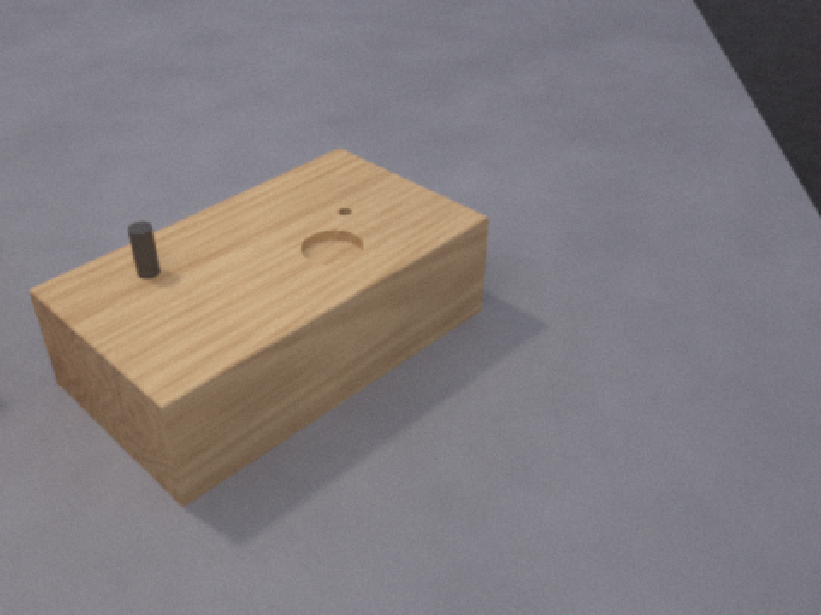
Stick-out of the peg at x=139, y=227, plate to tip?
~1.6 centimetres.
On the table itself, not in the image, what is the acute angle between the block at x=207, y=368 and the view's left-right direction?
~46 deg.
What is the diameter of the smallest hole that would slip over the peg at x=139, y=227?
~0.7 centimetres.
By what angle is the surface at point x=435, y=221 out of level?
~0 deg.
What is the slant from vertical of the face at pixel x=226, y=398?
~0 deg.
